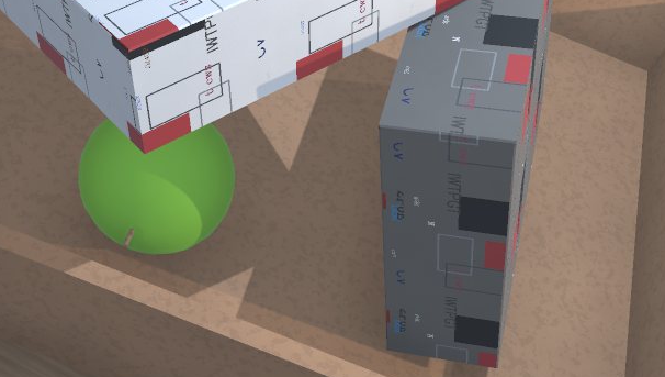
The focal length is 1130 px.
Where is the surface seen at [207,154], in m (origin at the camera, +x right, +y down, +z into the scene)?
(-0.061, -0.017, 0.558)

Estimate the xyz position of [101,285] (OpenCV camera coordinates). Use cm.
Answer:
(-10.2, 4.2, 49.6)

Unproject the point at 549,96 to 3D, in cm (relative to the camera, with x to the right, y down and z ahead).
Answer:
(14.8, -6.3, 77.8)

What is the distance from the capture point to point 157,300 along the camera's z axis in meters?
0.50

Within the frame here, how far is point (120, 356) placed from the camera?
0.53m

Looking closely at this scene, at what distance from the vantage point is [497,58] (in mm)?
517

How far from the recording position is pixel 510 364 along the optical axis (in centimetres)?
62.9

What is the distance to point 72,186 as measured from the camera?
2.010ft

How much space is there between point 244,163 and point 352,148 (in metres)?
0.07

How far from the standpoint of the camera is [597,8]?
0.80 metres

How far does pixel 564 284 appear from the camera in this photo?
2.223ft

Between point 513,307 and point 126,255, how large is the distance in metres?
0.22

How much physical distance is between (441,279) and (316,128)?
0.566 feet

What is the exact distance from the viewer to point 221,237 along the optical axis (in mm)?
622

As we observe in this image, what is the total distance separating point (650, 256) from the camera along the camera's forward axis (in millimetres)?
682
